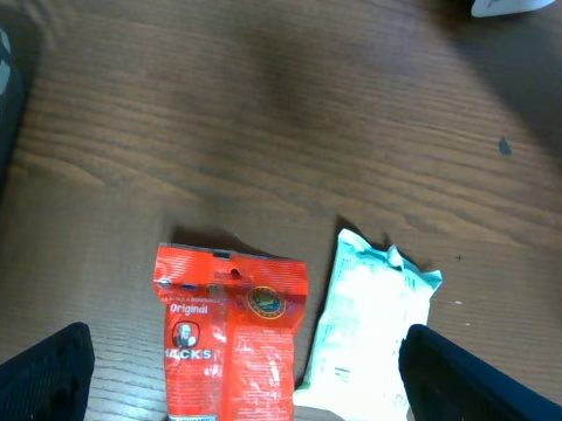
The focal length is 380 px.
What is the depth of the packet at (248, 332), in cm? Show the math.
True span ~ 8.6 cm
Opposite edges: (165, 332), (294, 332)
Span in the image = 294 - 165 = 129 px
Depth = focal length * true span / span in the image = 380 * 8.6 / 129 = 25.3 cm
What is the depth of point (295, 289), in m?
0.284
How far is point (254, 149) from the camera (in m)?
0.307
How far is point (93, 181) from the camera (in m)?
0.292
